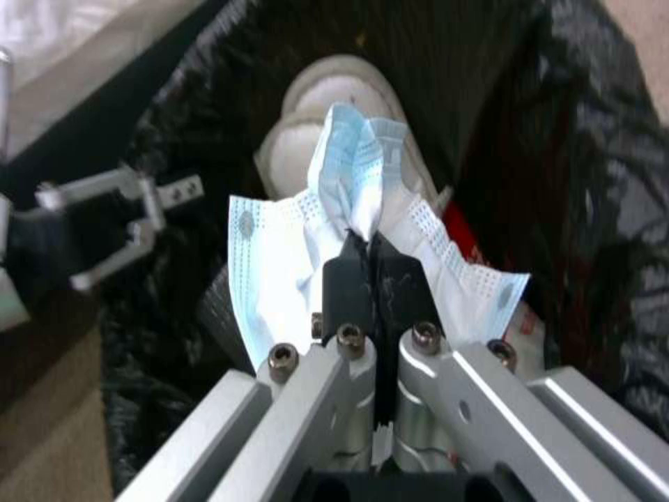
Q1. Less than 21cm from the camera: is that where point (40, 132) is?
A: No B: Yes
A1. A

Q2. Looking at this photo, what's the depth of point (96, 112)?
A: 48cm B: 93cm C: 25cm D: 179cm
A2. A

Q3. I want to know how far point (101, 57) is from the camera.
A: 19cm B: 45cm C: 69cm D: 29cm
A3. B

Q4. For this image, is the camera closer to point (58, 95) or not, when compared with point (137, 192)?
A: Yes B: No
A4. B

